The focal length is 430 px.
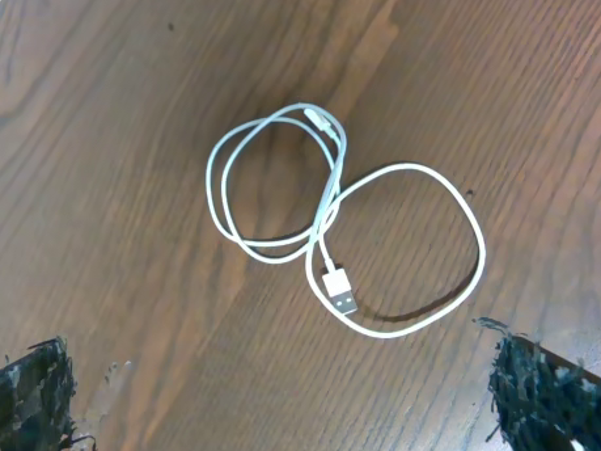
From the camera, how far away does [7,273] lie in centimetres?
33.8

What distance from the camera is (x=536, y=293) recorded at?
231 mm

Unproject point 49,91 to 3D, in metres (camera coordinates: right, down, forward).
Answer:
(-0.213, -0.114, 0.345)

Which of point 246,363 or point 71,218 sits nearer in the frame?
point 246,363

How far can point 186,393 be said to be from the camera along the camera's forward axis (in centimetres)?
28.1

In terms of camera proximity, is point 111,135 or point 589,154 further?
point 111,135

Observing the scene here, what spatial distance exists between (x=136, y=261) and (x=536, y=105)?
0.893 feet

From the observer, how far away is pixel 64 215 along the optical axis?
32.6 centimetres

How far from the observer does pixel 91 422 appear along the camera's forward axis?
0.984 feet

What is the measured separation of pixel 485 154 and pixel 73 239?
0.295m

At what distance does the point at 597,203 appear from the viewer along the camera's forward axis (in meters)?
0.228

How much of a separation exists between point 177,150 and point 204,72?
0.194 ft

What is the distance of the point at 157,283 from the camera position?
0.296 meters

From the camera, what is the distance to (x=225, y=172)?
28.8 cm

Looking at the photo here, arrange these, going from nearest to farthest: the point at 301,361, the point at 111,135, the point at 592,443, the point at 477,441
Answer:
the point at 592,443 < the point at 477,441 < the point at 301,361 < the point at 111,135

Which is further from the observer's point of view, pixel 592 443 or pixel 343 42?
pixel 343 42

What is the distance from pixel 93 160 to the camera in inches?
12.73

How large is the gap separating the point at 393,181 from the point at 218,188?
0.116 m

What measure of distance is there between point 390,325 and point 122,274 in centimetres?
19.3

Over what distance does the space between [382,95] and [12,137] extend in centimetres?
31.4

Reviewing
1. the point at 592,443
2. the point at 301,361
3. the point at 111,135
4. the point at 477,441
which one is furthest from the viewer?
the point at 111,135

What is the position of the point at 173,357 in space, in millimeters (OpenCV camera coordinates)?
(-88, 90, 286)

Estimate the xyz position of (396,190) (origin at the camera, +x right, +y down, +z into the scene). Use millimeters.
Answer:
(56, -21, 256)
